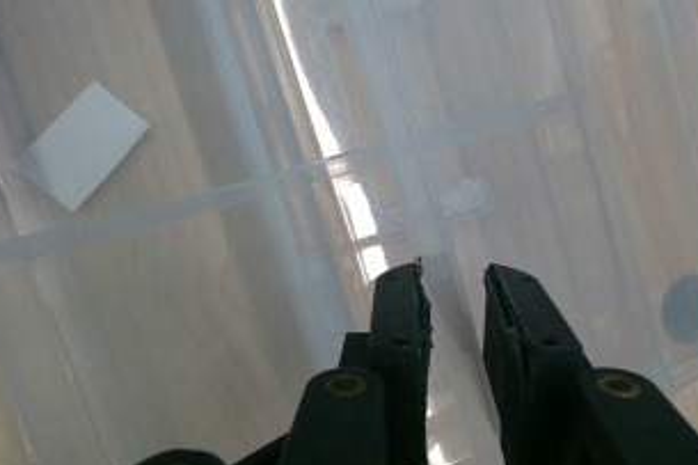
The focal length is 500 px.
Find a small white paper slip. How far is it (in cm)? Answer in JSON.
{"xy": [83, 145], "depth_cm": 22.0}
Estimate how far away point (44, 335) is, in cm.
21.9
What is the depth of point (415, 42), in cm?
26.4
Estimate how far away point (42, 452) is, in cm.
21.9
